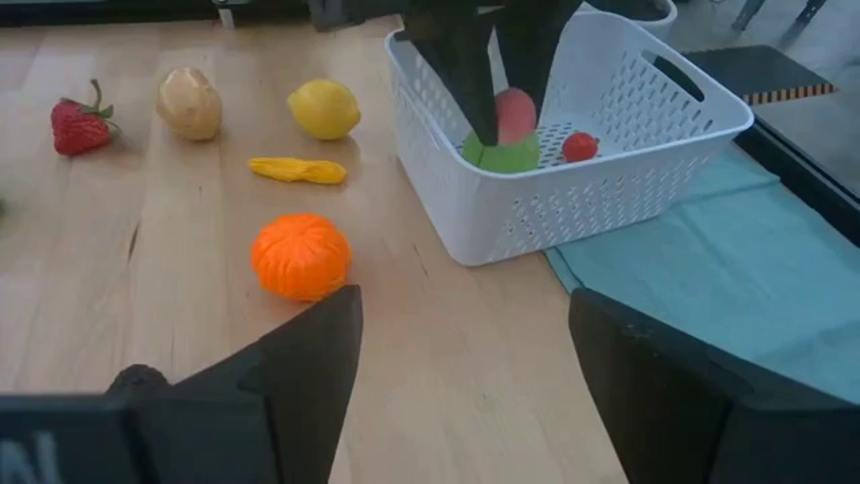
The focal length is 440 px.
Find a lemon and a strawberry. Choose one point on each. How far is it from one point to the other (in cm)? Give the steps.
Lemon: at (325, 109), depth ≈ 31.3 cm
Strawberry: at (78, 124), depth ≈ 29.0 cm
Gap in the image plane ≈ 16.1 cm
Depth gap = 31.3 - 29.0 = 2.3 cm
Total distance = sqrt(gap in the image plane^2 + depth gap^2) = sqrt(16.1^2 + 2.3^2) = 16.3 cm
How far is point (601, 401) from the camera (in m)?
0.092
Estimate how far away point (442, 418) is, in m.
0.214
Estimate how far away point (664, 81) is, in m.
0.307
